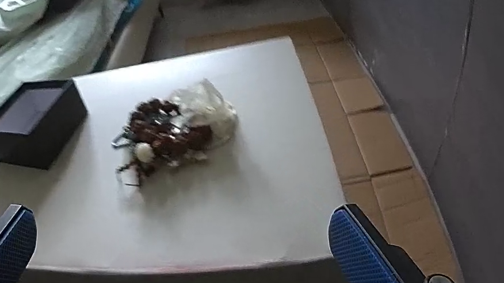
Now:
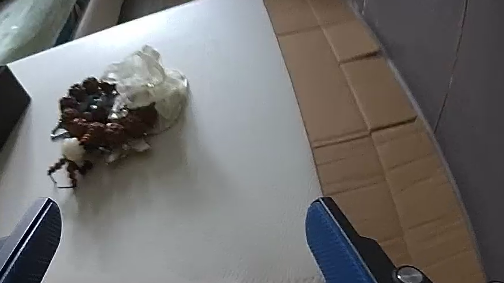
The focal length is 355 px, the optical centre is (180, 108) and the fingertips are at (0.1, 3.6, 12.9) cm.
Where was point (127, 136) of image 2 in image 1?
[188, 147]
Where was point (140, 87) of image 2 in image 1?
[199, 110]
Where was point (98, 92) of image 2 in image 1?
[159, 112]
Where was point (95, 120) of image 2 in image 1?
[162, 132]
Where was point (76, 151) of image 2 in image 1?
[148, 155]
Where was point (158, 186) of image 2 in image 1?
[215, 187]
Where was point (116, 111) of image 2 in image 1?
[179, 127]
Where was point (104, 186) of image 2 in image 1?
[168, 185]
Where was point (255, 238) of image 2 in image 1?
[296, 225]
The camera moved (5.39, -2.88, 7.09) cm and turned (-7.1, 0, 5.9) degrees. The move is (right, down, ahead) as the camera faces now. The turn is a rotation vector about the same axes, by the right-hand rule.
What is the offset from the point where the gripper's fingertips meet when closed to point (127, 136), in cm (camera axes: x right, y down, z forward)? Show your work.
Match in image 1: (188, 147)
Lens distortion: small
Without the rotation = (188, 147) rotated by (7.1, 0, -5.9) degrees = (190, 102)
Shift in x = 190 - 127 = 63 px
Pixels from centre = 190 - 180 = 10 px
Depth = (focal length × move right - pixels from centre × move ahead) / shift = (355 × 5.39 - 10 × 7.09) / 63 = (1913.45 - 70.9) / 63 = 1842.55 / 63 = 29.2 cm
Right of the camera = (x - centre x) × depth / focal length = (127 - 180) × 29.2 / 355 = -4.4 cm
Down from the camera = (y - centre y) × depth / focal length = (136 - 108) × 29.2 / 355 = 2.3 cm
From the fingertips = (right, down, depth) - fingertips = (-4.4, 2.3, 29.2) - (0.1, 3.6, 12.9) = (-4.5, -1.3, 16.3) cm
Between the fingers? no
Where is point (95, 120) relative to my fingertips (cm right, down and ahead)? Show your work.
Match in image 1: (162, 132)
Lens distortion: small
Without the rotation = (162, 132) rotated by (7.1, 0, -5.9) degrees = (162, 90)
Shift in x = 162 - 95 = 67 px
Pixels from centre = 162 - 180 = -18 px
Depth = (focal length × move right - pixels from centre × move ahead) / shift = (355 × 5.39 - (-18) × 7.09) / 67 = (1913.45 - (-127.62)) / 67 = 2041.07 / 67 = 30.5 cm
Right of the camera = (x - centre x) × depth / focal length = (95 - 180) × 30.5 / 355 = -7.3 cm
Down from the camera = (y - centre y) × depth / focal length = (120 - 108) × 30.5 / 355 = 1.0 cm
From the fingertips = (right, down, depth) - fingertips = (-7.3, 1.0, 30.5) - (0.1, 3.6, 12.9) = (-7.4, -2.6, 17.6) cm
Between the fingers? no
